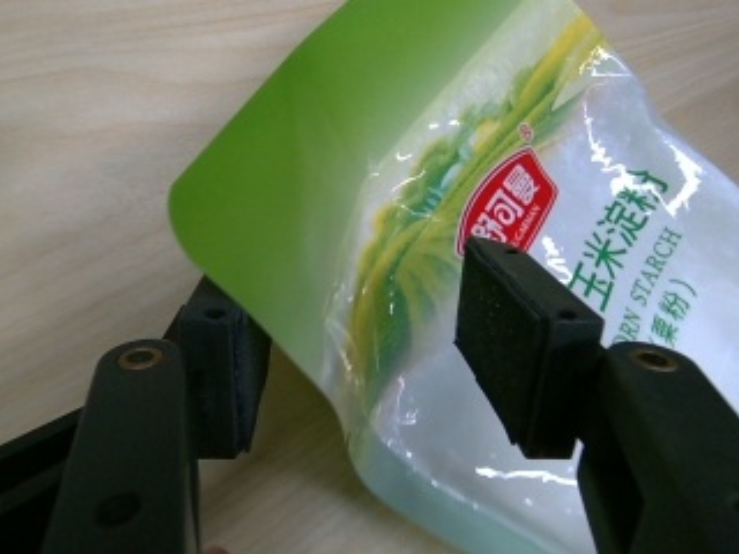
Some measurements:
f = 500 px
Q1. how far away is the bag located at [490, 174] from the camera in this shot
A1. 13.6 cm.

Q2. camera to the spot at pixel [234, 412] distance pls
A2. 7.8 cm.

Q3. The spot at pixel [109, 98] is how far from the camera?
A3. 12.1 cm.

Q4. The spot at pixel [239, 100] vs the spot at pixel [680, 391]: is the first one nearer the camera? Yes or no?
A4. No.

